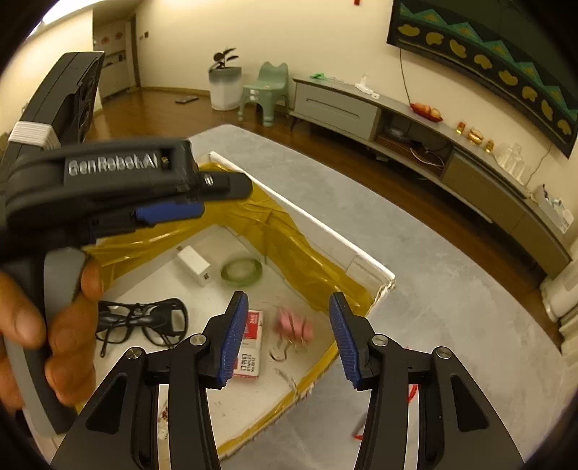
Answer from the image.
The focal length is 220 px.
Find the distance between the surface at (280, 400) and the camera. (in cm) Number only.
17.5
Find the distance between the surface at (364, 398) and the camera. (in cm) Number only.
17.7
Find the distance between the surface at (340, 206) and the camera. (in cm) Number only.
36.4
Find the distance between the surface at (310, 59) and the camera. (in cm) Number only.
132.2
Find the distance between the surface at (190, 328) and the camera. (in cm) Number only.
21.4
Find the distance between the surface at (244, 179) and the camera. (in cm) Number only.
13.6
